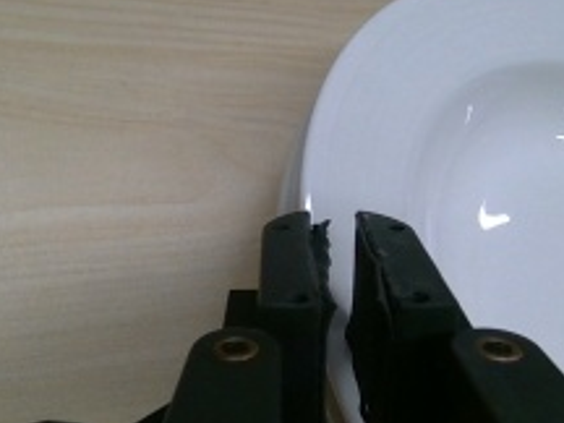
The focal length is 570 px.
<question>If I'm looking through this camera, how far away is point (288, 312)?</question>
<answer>approximately 3.0 inches</answer>
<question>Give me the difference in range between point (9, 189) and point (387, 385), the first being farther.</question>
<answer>approximately 3.2 inches</answer>
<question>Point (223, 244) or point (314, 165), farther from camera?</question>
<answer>point (223, 244)</answer>
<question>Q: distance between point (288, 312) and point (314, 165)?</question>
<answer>approximately 2.2 inches</answer>
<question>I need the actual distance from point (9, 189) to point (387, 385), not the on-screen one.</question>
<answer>approximately 4.9 inches</answer>
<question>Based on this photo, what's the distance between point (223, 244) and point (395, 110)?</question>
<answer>approximately 2.5 inches</answer>
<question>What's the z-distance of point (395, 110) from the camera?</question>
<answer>approximately 6.0 inches</answer>
